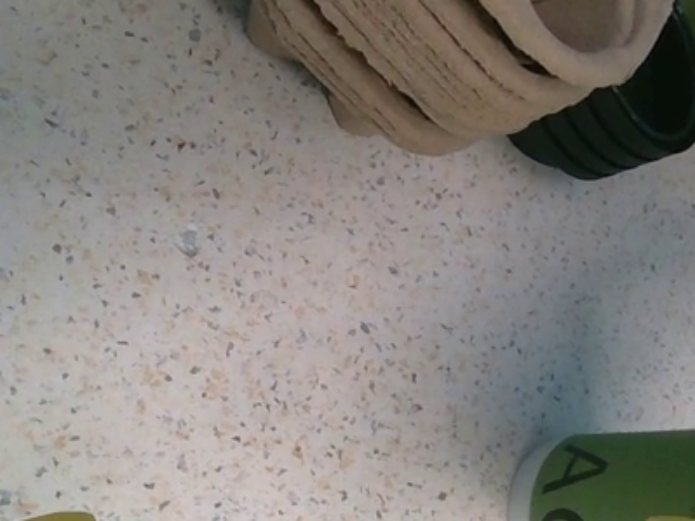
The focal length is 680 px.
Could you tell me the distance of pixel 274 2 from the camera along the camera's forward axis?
0.194 meters

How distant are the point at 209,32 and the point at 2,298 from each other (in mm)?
112

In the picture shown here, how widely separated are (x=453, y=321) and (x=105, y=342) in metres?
0.138

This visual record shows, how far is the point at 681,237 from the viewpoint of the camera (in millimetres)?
378

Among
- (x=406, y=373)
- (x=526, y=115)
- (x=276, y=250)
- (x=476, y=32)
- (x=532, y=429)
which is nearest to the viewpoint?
(x=476, y=32)

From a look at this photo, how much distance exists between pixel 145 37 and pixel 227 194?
0.056 metres

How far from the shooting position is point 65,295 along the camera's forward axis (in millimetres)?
198

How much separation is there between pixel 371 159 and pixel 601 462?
144mm

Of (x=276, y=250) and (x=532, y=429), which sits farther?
(x=532, y=429)

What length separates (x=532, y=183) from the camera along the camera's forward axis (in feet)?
1.035

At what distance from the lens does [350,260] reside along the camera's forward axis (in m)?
0.254

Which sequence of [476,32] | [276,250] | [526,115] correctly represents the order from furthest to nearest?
[276,250] → [526,115] → [476,32]

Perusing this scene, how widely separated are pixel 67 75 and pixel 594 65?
0.152 meters

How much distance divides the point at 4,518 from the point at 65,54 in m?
0.135

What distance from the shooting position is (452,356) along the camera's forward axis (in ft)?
0.899

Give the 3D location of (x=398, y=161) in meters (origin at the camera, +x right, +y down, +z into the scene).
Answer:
(0.020, -0.039, 0.274)

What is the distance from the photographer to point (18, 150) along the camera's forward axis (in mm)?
198

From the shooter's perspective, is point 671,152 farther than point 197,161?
Yes

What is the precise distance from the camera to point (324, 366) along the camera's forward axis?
241mm

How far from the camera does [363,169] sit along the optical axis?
26.4 cm

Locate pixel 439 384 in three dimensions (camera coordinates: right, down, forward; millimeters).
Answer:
(37, 50, 269)

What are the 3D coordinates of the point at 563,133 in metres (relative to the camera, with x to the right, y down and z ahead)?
(0.089, -0.052, 0.280)

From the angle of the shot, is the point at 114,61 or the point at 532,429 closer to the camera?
the point at 114,61
